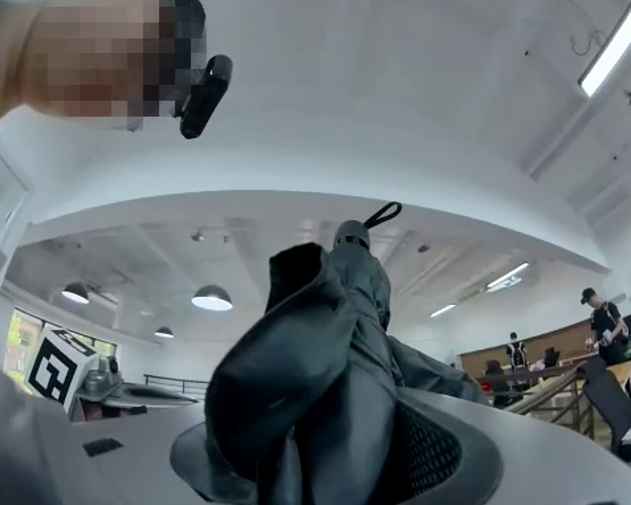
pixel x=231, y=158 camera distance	1.19 meters
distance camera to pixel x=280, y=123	1.48 meters
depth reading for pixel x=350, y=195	1.05 meters
